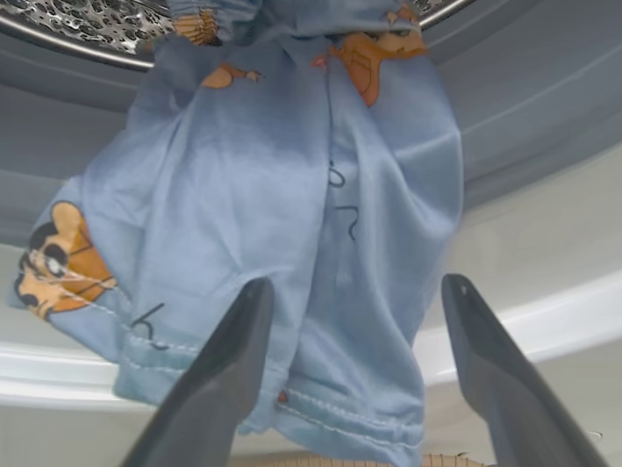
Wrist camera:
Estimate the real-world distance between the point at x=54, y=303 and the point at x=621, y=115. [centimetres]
Around 14.7 centimeters.

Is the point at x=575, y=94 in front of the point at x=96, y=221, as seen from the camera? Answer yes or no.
Yes.

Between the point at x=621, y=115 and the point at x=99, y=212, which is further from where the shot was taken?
That's the point at x=99, y=212.

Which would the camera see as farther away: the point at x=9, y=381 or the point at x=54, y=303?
The point at x=9, y=381 is the farther one.

